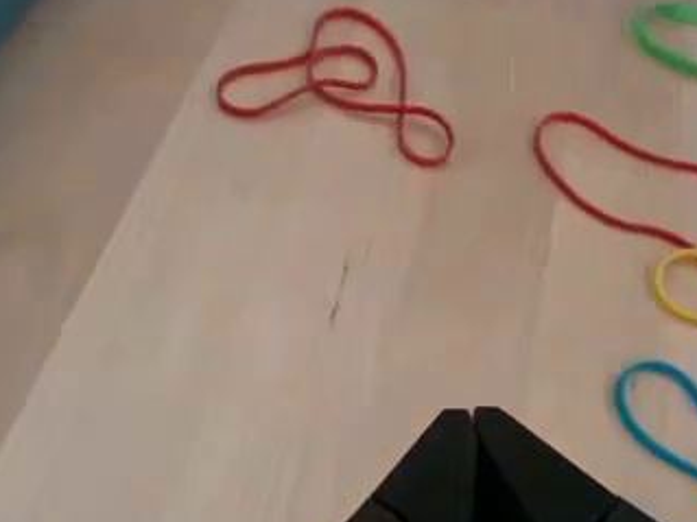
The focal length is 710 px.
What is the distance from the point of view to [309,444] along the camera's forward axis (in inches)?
7.99

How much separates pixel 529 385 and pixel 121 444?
0.125 metres

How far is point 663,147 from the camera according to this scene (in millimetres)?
289

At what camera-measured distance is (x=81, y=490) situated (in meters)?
0.187

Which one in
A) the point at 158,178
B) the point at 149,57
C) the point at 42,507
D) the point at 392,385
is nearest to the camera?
the point at 42,507

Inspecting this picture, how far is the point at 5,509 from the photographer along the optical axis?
0.182 meters

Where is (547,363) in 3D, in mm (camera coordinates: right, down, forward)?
(66, 34, 229)

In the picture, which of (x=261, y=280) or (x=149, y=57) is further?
(x=149, y=57)

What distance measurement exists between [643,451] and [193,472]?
0.457 feet

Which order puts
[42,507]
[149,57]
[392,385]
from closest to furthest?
1. [42,507]
2. [392,385]
3. [149,57]

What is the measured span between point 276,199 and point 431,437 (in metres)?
0.165

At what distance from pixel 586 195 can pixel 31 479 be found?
0.690 feet

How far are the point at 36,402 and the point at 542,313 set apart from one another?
160 mm

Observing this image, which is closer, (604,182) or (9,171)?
(9,171)

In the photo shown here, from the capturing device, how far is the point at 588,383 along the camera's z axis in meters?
0.227

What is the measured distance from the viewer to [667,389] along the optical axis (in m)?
0.230

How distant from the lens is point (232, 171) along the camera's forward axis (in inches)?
9.80

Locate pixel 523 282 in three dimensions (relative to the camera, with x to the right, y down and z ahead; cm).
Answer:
(6.1, 0.8, 24.4)

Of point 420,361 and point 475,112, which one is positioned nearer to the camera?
point 420,361

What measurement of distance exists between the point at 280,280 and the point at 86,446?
7.6cm

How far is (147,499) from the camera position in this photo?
0.618ft

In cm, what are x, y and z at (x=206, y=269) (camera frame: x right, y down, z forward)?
(-4.5, 0.3, 22.8)

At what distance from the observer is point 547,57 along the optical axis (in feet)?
1.000
